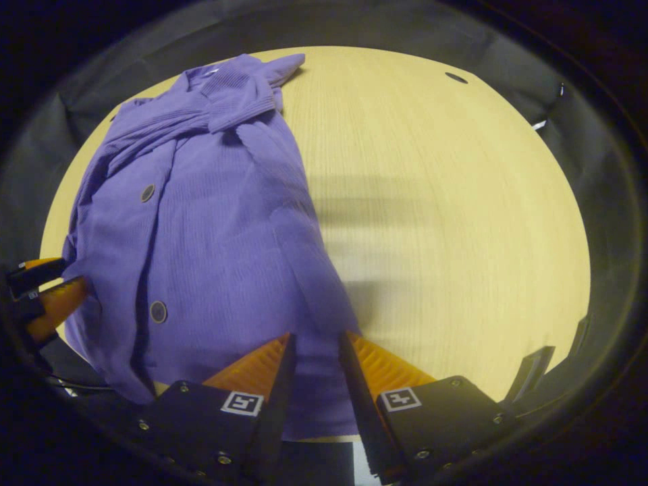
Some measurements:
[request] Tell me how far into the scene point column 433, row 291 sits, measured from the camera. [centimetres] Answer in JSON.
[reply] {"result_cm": 14.4}
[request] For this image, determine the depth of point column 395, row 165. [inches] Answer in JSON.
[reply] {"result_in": 7.1}
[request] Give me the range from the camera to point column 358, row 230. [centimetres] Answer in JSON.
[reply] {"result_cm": 16.1}
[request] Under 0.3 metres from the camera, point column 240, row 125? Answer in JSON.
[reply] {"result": true}
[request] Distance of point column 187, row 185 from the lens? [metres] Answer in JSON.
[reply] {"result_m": 0.162}
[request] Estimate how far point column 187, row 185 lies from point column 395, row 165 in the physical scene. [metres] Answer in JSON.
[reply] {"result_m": 0.182}
